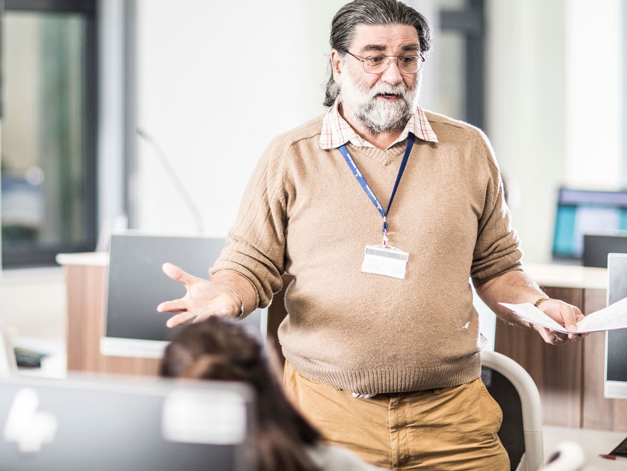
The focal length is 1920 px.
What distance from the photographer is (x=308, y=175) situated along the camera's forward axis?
411cm

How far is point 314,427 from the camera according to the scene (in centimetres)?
239

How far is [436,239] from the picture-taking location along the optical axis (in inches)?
157

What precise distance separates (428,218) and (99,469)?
2.18 metres

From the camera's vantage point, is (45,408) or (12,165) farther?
(12,165)

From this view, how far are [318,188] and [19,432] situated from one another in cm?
219

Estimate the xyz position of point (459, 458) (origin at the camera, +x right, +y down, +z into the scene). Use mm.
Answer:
(295, 452, 3900)

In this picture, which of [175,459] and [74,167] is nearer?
[175,459]

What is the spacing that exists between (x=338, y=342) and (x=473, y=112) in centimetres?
1026

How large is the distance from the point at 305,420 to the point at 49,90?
8601mm

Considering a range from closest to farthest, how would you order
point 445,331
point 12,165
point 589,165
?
point 445,331 → point 12,165 → point 589,165

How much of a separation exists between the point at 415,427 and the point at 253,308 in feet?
1.41

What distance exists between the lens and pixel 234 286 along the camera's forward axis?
398cm

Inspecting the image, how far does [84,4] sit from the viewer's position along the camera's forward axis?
35.3 ft

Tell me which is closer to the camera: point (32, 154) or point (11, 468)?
point (11, 468)

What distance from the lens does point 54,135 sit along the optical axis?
1083cm

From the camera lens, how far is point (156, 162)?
10.4 meters

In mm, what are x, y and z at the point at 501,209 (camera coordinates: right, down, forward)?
(417, -59, 4271)

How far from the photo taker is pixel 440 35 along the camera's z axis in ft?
45.1

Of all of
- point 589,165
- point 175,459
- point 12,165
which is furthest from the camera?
point 589,165

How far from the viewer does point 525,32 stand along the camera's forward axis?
13.6m

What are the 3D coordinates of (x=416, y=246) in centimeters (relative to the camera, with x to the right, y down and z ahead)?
(21, 2, 396)

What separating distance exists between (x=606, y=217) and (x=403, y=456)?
6272 mm
